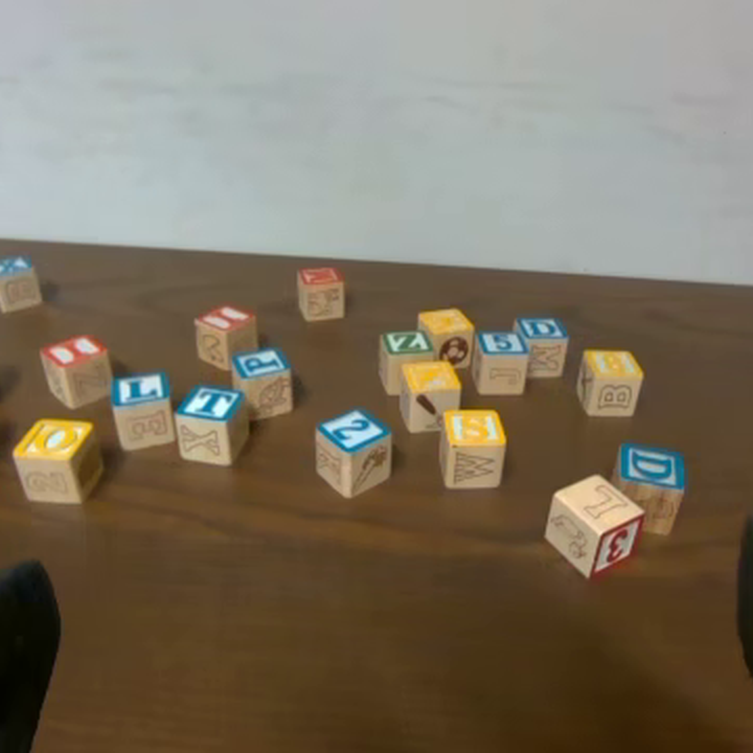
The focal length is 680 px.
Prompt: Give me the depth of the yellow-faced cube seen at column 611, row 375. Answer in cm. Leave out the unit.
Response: 40.5

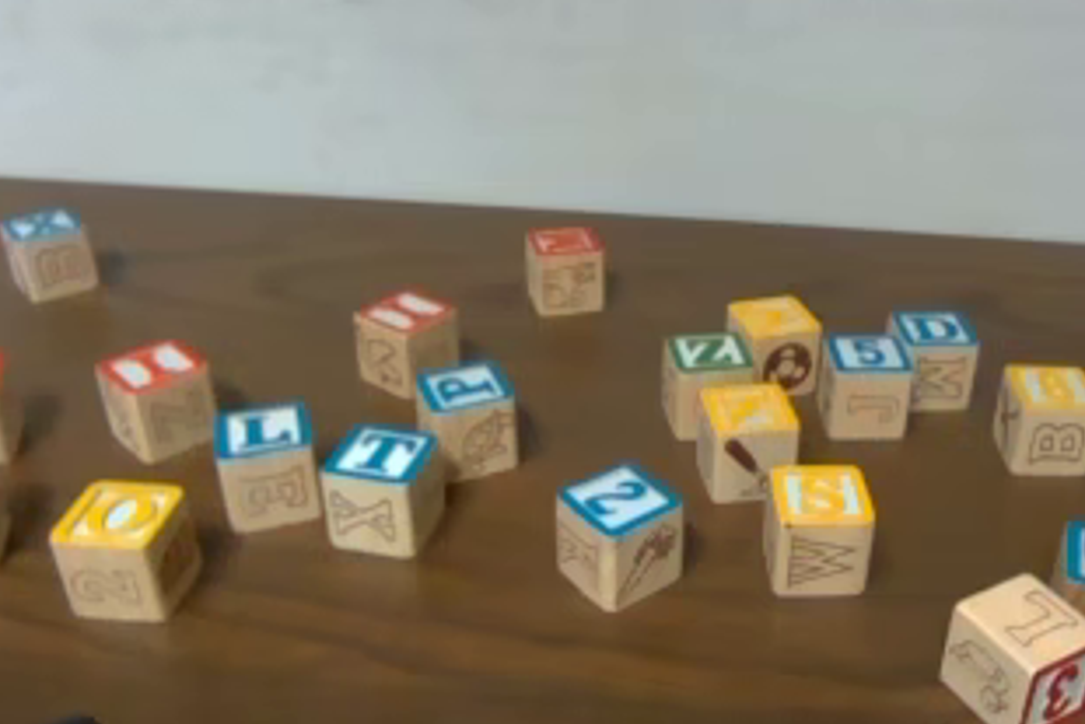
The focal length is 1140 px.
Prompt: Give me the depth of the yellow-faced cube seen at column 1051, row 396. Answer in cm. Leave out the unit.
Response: 40.8

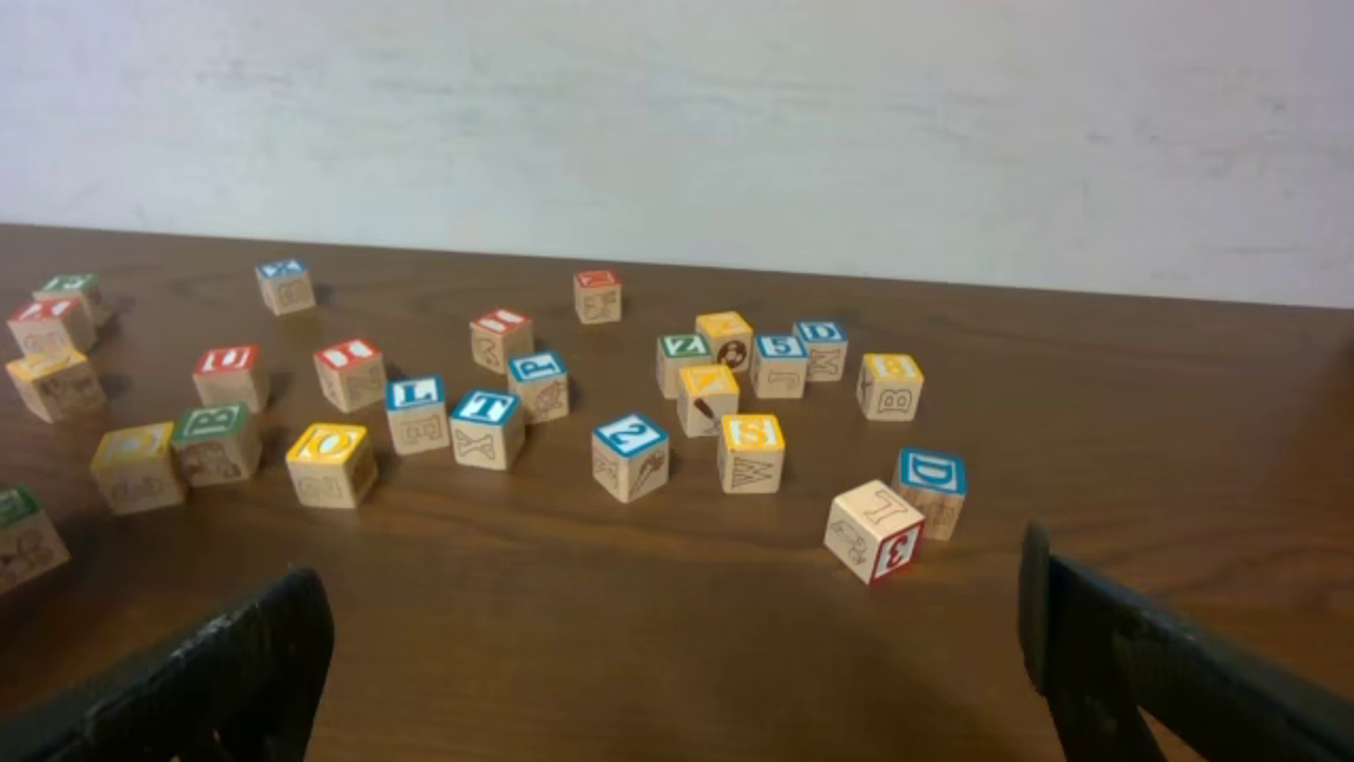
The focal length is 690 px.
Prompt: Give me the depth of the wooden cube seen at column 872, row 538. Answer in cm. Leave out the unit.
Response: 30.1

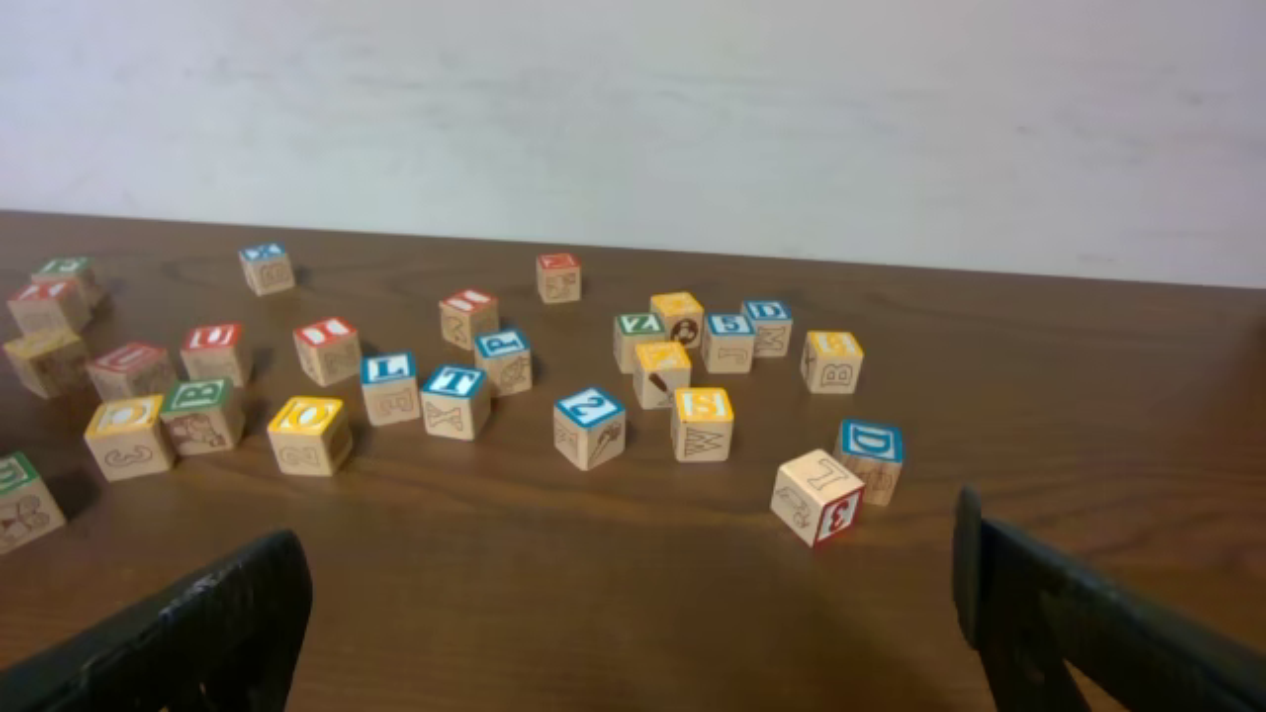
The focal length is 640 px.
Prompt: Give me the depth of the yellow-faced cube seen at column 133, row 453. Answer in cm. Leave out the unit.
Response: 32.8

